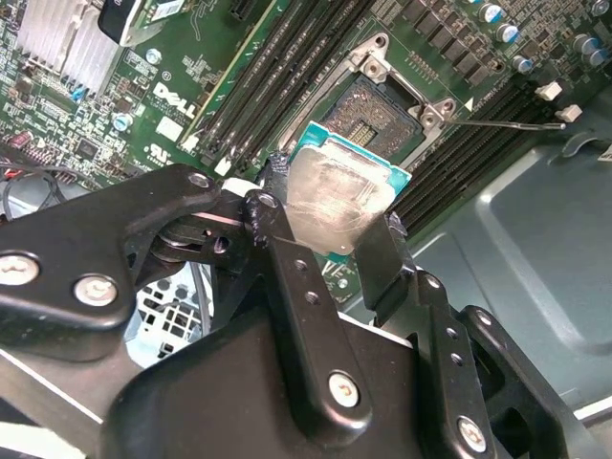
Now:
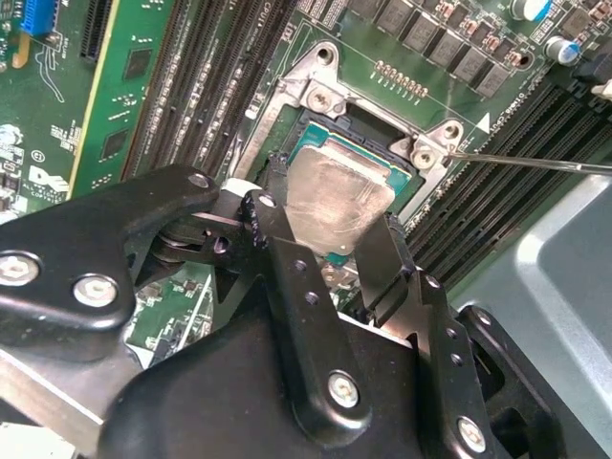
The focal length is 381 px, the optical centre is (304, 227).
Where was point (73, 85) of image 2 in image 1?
[210, 30]
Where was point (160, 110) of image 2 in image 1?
[264, 58]
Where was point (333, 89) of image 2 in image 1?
[381, 63]
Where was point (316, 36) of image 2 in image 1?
[377, 28]
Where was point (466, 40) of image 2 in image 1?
[466, 47]
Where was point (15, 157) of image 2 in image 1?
[150, 74]
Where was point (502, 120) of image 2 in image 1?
[480, 104]
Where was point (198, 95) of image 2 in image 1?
[292, 52]
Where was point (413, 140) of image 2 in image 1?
[424, 107]
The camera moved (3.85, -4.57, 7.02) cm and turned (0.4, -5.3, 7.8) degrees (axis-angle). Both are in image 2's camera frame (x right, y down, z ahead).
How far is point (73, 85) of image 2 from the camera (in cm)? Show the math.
Same point in image 1: (210, 30)
Lens distortion: small
With the camera's turn undone = (210, 30) rotated by (-0.4, 5.3, -7.8) degrees = (222, 49)
Parallax in x = 222 - 73 = 149 px
Pixels from centre = 222 - 304 = -82 px
Depth = (focal length * move right - pixels from centre * move ahead) / parallax = (381 * 3.85 - (-82) * 7.02) / 149 = (1466.85 - (-575.64)) / 149 = 2042.49 / 149 = 13.7 cm
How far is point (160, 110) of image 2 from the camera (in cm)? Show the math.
Same point in image 1: (264, 58)
Lens distortion: small
With the camera's turn undone = (264, 58) rotated by (-0.4, 5.3, -7.8) degrees = (277, 67)
Parallax in x = 277 - 160 = 117 px
Pixels from centre = 277 - 304 = -27 px
Depth = (focal length * move right - pixels from centre * move ahead) / parallax = (381 * 3.85 - (-27) * 7.02) / 117 = (1466.85 - (-189.54)) / 117 = 1656.39 / 117 = 14.2 cm
